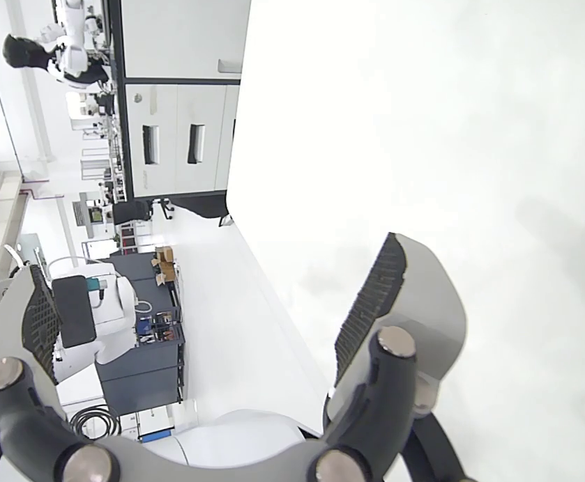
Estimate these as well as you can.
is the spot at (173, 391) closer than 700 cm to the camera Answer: yes
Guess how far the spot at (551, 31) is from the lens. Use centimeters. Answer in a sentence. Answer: Looking through the camera, the spot at (551, 31) is about 22.3 cm away.
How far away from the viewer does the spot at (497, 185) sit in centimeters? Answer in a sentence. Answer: The depth at the spot at (497, 185) is 26.8 cm.
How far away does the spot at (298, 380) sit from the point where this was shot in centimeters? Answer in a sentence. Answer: The camera's distance to the spot at (298, 380) comes out to 182.1 cm.
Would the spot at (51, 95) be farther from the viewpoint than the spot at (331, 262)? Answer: yes
